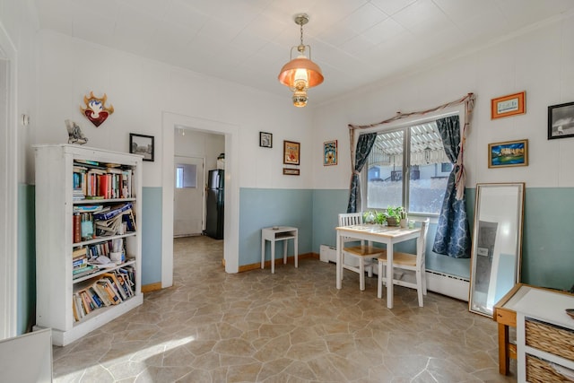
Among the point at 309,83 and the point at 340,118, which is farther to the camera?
the point at 340,118

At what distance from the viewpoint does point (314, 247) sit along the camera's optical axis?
4801mm

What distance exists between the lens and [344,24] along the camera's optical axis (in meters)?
2.44

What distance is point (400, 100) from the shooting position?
3.58 meters

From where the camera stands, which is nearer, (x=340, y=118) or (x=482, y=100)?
(x=482, y=100)

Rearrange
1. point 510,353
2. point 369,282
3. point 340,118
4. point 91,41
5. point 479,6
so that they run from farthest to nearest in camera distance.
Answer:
point 340,118 > point 369,282 > point 91,41 > point 479,6 > point 510,353

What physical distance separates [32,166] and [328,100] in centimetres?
395

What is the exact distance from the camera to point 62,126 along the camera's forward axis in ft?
8.61

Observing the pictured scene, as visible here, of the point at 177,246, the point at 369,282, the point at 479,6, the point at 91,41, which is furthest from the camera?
the point at 177,246

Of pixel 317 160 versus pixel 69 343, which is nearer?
pixel 69 343

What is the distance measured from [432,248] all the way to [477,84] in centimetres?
191

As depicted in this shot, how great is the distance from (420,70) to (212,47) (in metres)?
2.57

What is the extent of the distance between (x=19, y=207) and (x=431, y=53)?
4.15 meters

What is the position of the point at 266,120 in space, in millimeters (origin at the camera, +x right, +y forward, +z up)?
(-326, 4203, 1143)

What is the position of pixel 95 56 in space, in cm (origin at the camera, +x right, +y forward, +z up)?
(-206, 280, 145)

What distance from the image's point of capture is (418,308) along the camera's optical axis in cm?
276

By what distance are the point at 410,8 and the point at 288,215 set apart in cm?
319

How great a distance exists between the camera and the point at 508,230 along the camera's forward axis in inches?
101

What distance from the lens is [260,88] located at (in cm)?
402

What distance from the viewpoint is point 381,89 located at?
3811 millimetres

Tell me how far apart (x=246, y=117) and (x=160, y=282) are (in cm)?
256

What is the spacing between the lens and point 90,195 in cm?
238

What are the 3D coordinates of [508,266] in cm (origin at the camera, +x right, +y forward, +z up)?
(213, 250, -72)
